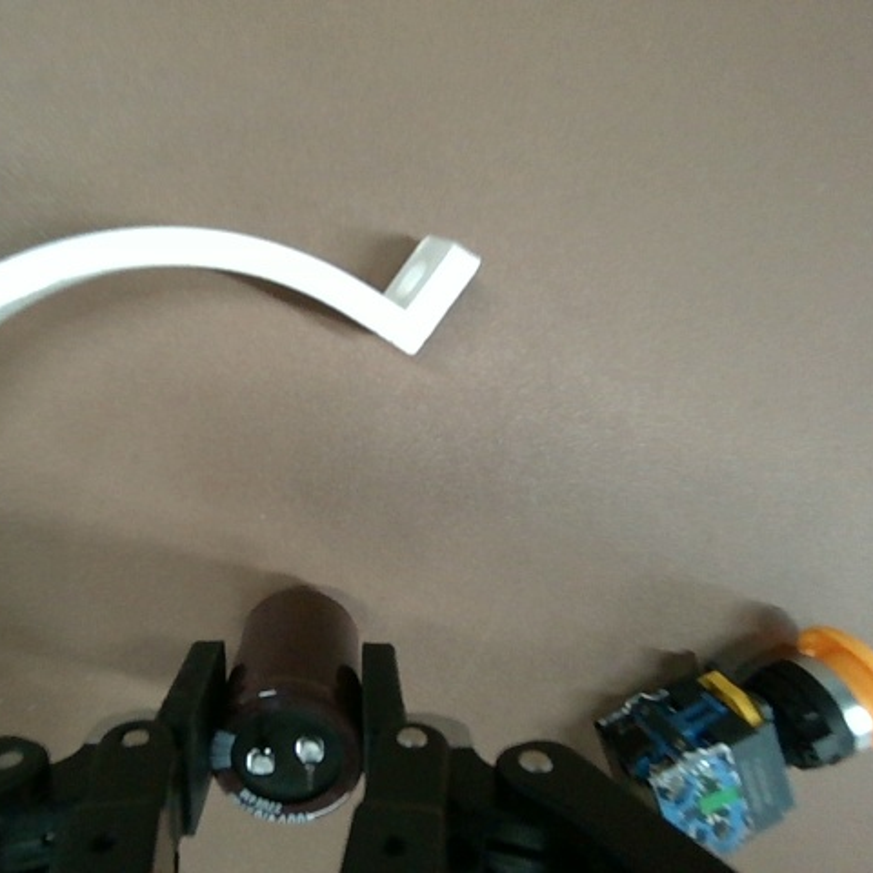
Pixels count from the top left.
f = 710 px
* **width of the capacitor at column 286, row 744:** 1.0 inches
